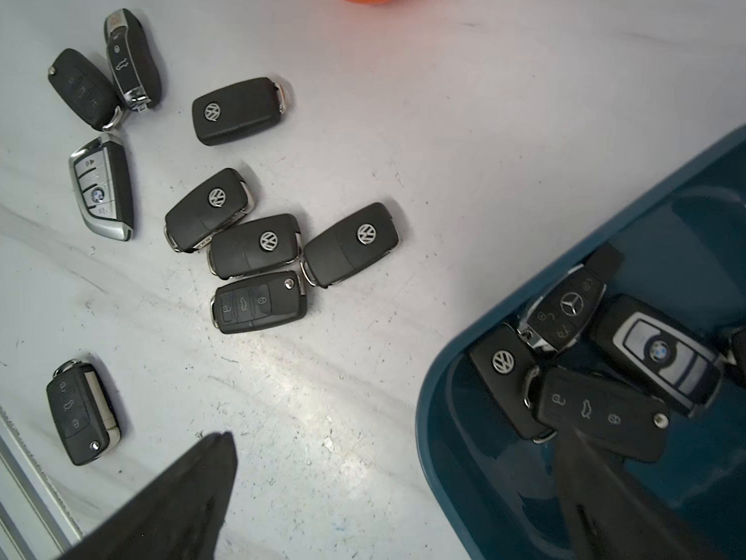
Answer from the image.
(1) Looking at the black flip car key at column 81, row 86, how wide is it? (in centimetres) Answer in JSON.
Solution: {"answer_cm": 3.6}
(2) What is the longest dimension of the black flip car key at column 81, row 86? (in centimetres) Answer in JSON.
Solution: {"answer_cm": 6.7}
